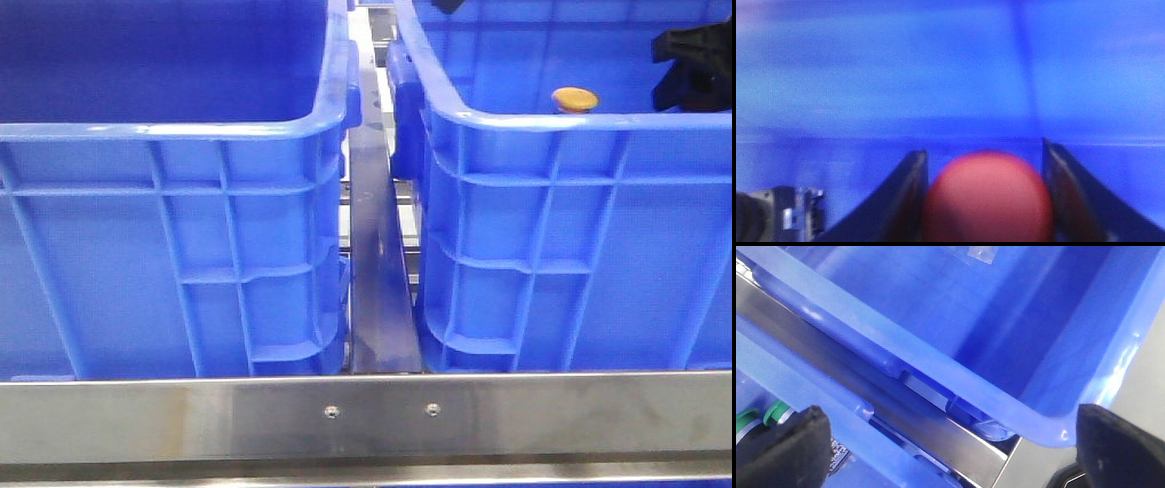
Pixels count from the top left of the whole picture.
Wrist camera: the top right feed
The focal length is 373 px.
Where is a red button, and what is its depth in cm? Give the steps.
Location: (988, 207)
Edge pixels: (923, 208), (1053, 208)
Apparent size = 1053 − 923 = 130 px
True size ≈ 3.4 cm
Distance from the camera = focal length × true size / apparent size = 373 × 3.4 / 130 = 9.8 cm
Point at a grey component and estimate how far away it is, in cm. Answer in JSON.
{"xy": [773, 218], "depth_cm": 14.8}
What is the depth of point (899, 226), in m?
0.09
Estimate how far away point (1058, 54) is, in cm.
8.3
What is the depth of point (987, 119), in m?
0.13
